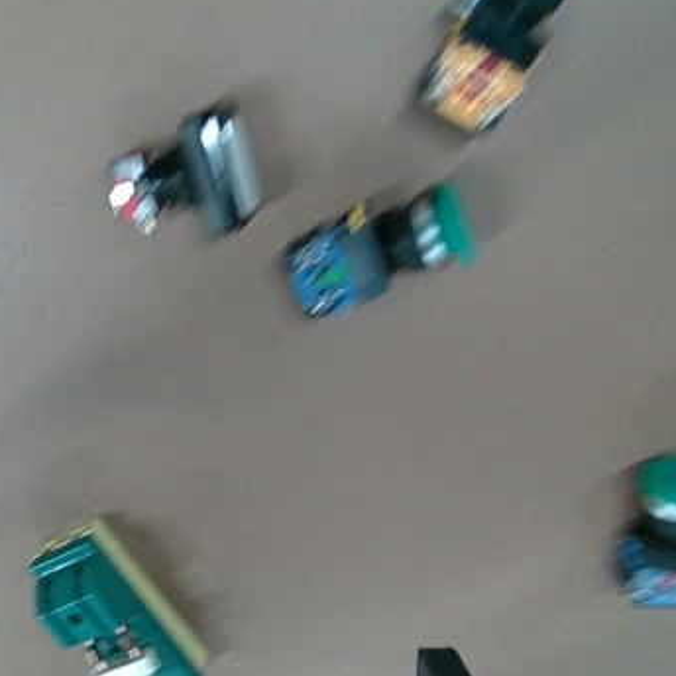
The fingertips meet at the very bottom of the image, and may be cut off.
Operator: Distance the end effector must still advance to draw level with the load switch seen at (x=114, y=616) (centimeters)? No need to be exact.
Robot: 24 centimeters
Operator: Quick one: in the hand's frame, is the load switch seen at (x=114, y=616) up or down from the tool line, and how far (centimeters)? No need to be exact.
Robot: 10 centimeters down
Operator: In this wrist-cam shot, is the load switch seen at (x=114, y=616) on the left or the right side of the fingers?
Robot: Left
